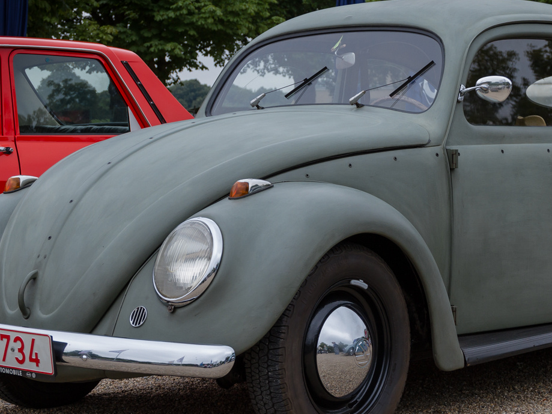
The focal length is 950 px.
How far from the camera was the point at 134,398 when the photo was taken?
14.3ft

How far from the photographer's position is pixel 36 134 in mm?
6464

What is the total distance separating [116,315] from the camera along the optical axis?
323cm

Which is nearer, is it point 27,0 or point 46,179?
point 46,179

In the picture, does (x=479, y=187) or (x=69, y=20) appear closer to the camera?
(x=479, y=187)

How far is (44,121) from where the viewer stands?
6532 mm

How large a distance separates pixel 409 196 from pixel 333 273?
0.60 meters

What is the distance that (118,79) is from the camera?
6882mm

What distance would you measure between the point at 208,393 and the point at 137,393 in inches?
13.4

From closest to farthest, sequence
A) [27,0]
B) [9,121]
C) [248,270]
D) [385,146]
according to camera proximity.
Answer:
1. [248,270]
2. [385,146]
3. [9,121]
4. [27,0]

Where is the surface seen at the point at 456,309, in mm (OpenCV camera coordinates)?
(743, 421, 3855)

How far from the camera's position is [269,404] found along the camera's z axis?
3.18 metres

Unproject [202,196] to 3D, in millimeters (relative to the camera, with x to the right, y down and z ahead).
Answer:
(-255, -37, 3328)

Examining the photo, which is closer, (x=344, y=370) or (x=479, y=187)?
(x=344, y=370)

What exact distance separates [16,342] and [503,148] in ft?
7.05

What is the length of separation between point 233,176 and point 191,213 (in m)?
0.20

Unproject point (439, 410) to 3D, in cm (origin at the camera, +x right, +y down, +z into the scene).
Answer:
(71, 89, 406)

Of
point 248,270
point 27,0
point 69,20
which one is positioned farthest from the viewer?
point 69,20

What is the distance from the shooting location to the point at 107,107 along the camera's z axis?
269 inches

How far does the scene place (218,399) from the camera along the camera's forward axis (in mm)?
4286

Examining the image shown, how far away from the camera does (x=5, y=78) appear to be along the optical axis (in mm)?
6422

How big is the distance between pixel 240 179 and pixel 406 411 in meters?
1.38

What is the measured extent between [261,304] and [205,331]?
198mm
